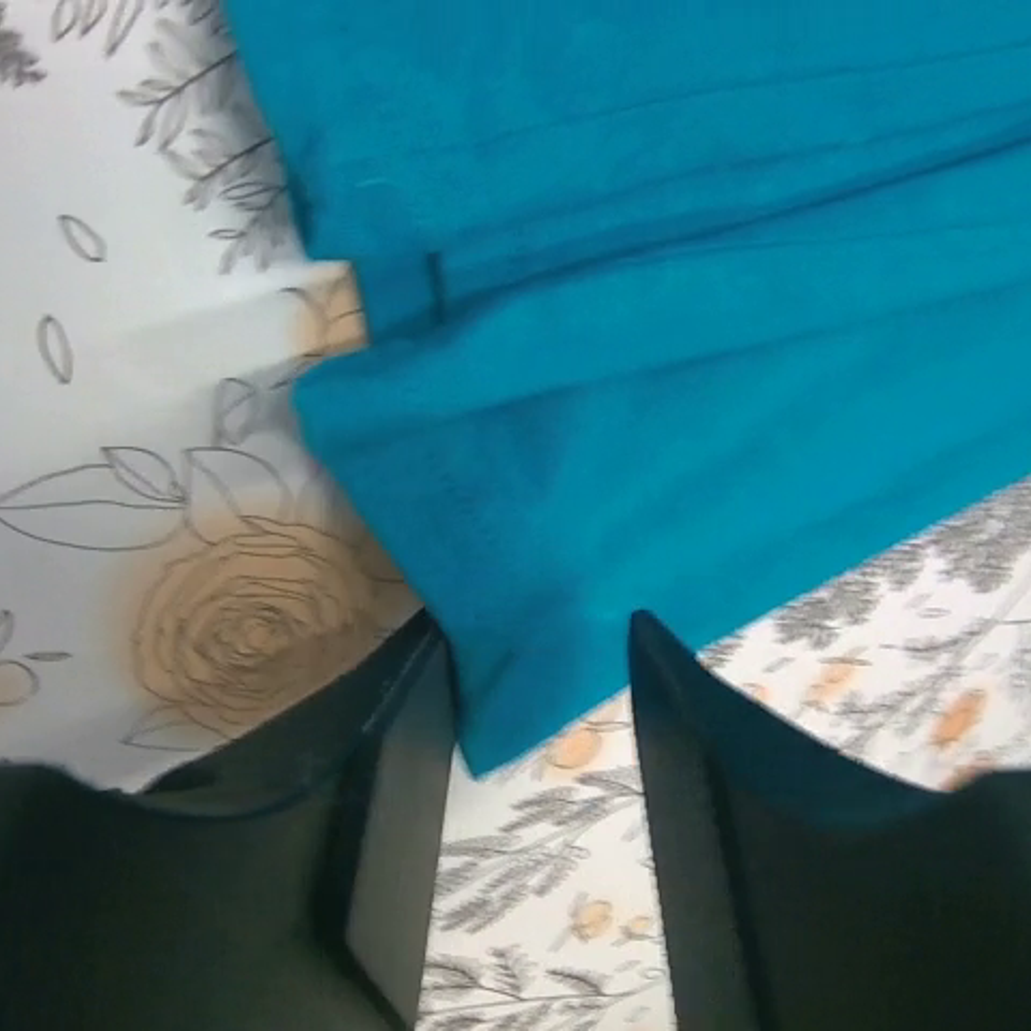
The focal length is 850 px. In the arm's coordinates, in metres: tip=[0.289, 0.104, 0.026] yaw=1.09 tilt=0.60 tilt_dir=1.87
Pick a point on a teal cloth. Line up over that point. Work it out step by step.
Teal cloth: pixel (746, 284)
Going straight down, the gripper lands at: (521, 605)
Gap right in the image ≈ 0.040 m
Gap up in the image ≈ 0.056 m
Image right, in the arm's axes = (cos(yaw), sin(yaw)) = (cos(1.09), sin(1.09)) = (0.462, 0.887)
Image up, in the arm's axes = (-sin(yaw), cos(yaw)) = (-0.887, 0.462)
Move = gap right * image right + gap up * image up = 0.040 * (0.462, 0.887) + 0.056 * (-0.887, 0.462) = (-0.031, 0.061) m
Target = tip + move = (0.289, 0.104) + (-0.031, 0.061) = (0.258, 0.165) m
Length of the move = sqrt((-0.031)^2 + 0.061^2) = 0.068 m
Lined up already (within 0.02 m)? 0.068 >= 0.02, so no
